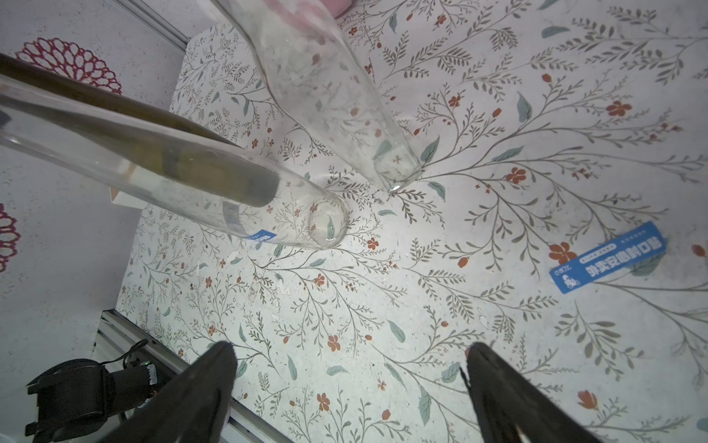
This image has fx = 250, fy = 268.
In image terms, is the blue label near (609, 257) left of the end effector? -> no
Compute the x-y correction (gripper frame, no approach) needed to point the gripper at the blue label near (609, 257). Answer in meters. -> 0.210 m right, then 0.030 m down
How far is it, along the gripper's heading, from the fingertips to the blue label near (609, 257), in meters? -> 0.106 m
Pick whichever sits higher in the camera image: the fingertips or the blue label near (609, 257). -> the blue label near (609, 257)
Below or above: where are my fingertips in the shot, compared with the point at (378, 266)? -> below
